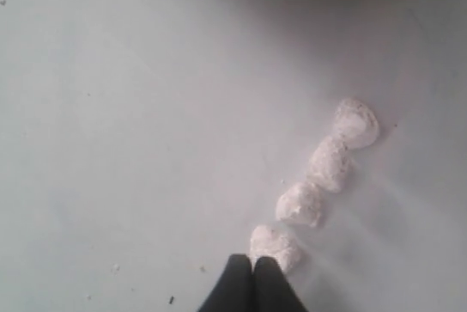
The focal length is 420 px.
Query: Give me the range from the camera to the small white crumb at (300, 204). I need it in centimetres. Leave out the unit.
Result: 16.1
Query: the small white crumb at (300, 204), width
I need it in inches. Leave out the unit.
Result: 0.7
